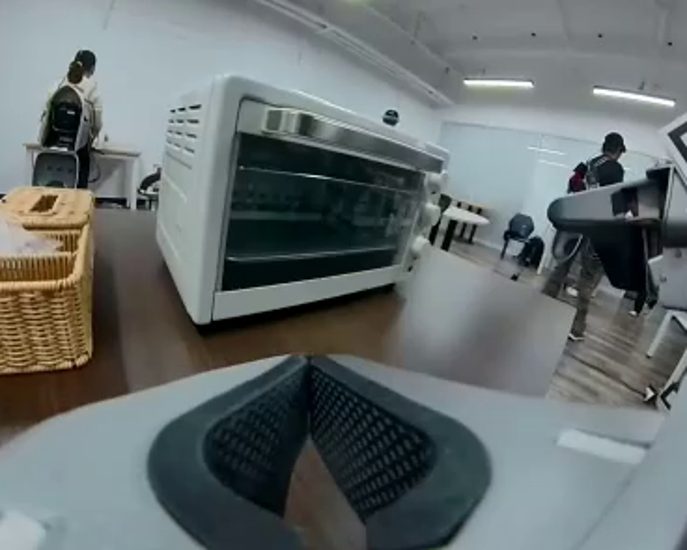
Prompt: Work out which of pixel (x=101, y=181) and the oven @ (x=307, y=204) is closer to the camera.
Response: the oven @ (x=307, y=204)

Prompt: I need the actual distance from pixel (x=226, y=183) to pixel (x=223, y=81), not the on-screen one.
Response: ~91 mm

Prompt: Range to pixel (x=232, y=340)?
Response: ~306 mm

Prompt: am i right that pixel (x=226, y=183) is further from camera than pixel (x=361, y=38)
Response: no

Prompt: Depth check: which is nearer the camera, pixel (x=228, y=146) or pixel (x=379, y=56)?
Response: pixel (x=228, y=146)

